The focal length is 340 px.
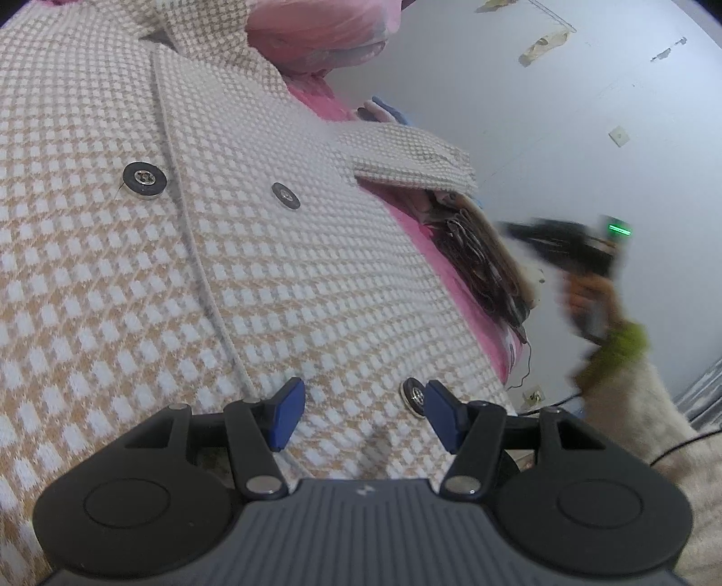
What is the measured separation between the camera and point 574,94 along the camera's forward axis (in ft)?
3.763

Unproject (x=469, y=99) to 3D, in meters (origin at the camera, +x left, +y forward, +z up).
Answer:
(-0.532, 1.387, 1.050)

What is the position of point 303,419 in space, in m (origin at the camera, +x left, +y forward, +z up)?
(0.026, 0.140, -0.049)

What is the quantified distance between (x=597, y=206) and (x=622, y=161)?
28.3cm

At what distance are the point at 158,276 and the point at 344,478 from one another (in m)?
0.121

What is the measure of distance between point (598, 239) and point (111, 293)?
0.490 metres

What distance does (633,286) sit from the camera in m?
1.202

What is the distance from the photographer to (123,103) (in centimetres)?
14.9

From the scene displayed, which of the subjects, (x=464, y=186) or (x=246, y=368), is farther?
(x=464, y=186)

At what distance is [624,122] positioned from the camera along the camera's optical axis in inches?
41.61

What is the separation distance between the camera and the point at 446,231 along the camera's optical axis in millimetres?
615

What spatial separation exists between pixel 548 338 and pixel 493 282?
111.5cm

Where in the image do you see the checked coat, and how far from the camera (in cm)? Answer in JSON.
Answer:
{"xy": [217, 253], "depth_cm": 15.2}

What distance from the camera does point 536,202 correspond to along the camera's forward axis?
1360mm

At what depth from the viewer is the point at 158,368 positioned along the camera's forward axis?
0.105 metres

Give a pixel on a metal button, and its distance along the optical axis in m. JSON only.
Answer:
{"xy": [414, 397], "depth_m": 0.204}

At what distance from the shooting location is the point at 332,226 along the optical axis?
261mm

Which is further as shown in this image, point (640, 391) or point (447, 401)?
point (640, 391)

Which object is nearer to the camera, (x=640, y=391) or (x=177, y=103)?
(x=177, y=103)

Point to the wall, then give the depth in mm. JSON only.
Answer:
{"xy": [564, 113], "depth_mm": 1198}
